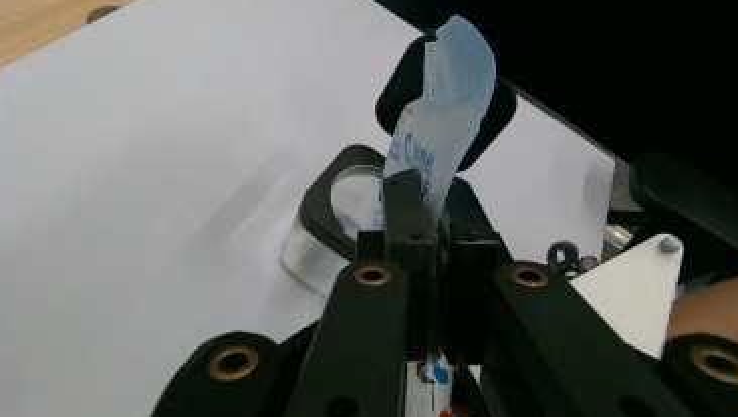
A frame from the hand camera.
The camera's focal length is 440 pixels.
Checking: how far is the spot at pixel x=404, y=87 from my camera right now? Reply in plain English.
Close to 270 millimetres.

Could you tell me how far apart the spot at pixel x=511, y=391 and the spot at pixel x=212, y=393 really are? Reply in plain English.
Roughly 48 millimetres.

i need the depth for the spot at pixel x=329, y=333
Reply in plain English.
62 millimetres from the camera.

